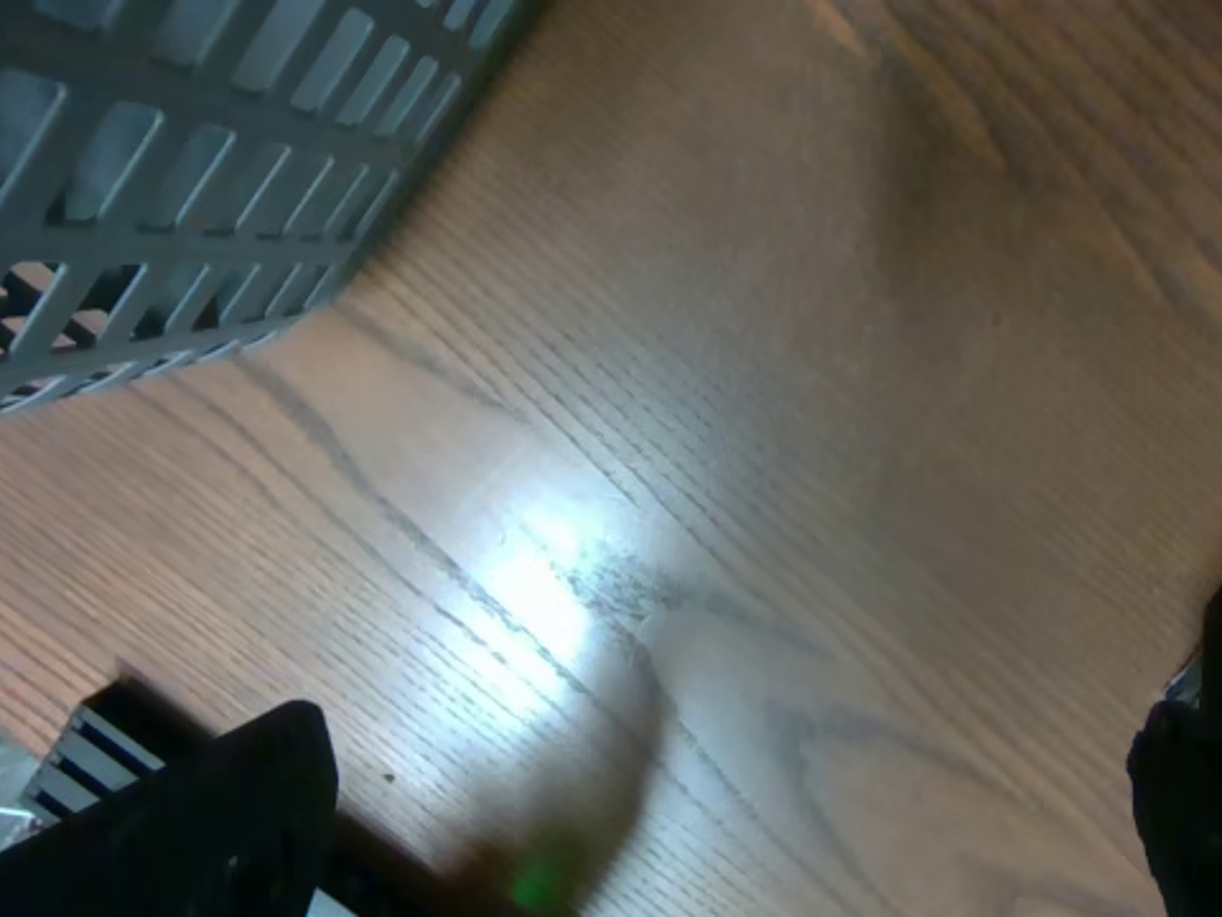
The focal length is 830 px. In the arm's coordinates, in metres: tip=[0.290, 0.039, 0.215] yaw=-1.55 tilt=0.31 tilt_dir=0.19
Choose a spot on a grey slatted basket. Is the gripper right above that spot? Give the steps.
Grey slatted basket: pixel (171, 149)
Spot straight below the gripper: (753, 459)
Gap right in the picture ≈ -0.115 m
Gap up in the picture ≈ 0.084 m
Picture right, in the arm's axes = (cos(yaw), sin(yaw)) = (cos(-1.55), sin(-1.55)) = (0.021, -1.000)
Picture up, in the arm's axes = (-sin(yaw), cos(yaw)) = (1.000, 0.021)
Move = gap right * picture right + gap up * picture up = -0.115 * (0.021, -1.000) + 0.084 * (1.000, 0.021) = (0.082, 0.117) m
Target = tip + move = (0.290, 0.039) + (0.082, 0.117) = (0.372, 0.156) m
Length of the move = sqrt(0.082^2 + 0.117^2) = 0.143 m
Lined up (within 0.02 m)? 0.143 >= 0.02, so no
